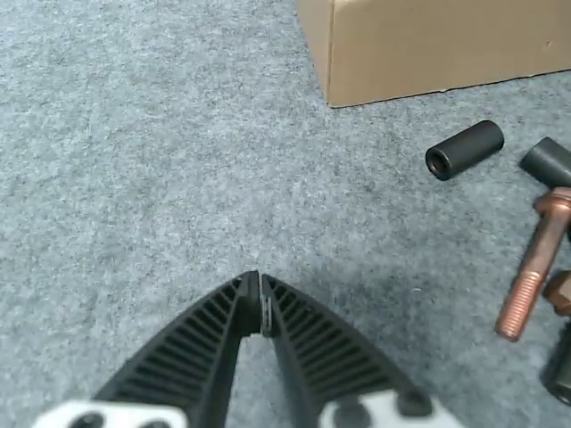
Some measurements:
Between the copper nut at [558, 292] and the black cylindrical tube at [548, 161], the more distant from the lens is the black cylindrical tube.
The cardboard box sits 19 centimetres from the camera.
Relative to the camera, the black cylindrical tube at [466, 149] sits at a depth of 20 centimetres.
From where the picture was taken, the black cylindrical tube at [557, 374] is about 15 centimetres away.
